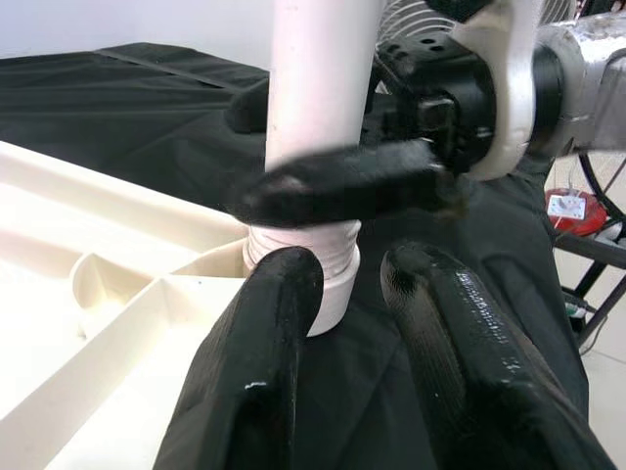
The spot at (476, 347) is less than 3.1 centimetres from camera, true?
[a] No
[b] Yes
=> a
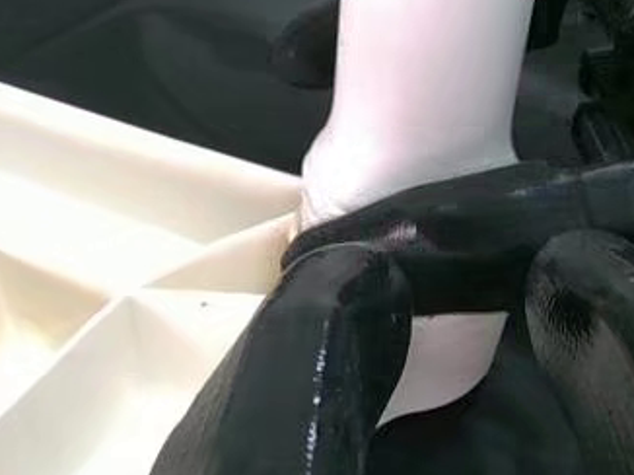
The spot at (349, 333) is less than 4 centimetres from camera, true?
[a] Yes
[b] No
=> b
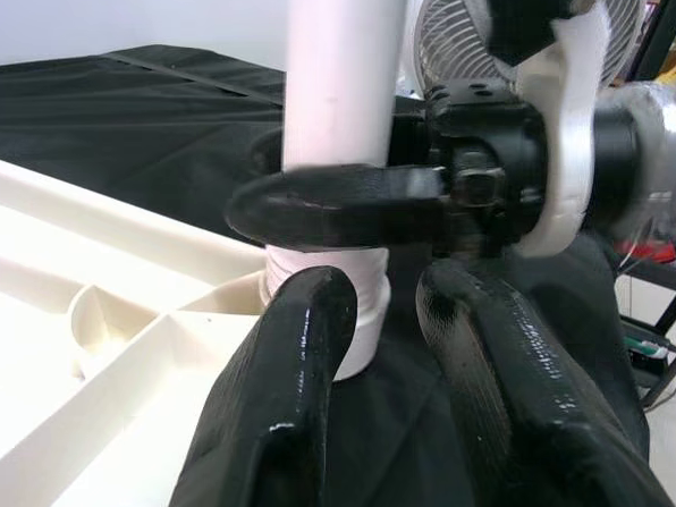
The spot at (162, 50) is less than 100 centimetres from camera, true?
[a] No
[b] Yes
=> b
